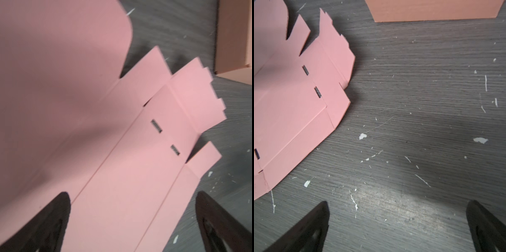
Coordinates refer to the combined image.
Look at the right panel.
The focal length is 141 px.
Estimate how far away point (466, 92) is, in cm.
15.4
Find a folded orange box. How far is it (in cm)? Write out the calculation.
Location: (433, 9)
Edges: (370, 11), (499, 11)
Span in the image = 499 − 370 = 129 px
True span ≈ 14.6 cm
Depth = focal length × true span / span in the image = 141 × 14.6 / 129 = 16.0 cm
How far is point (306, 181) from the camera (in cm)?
20.0
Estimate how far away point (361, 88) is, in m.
0.191
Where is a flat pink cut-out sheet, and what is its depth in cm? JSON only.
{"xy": [282, 113], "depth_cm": 22.7}
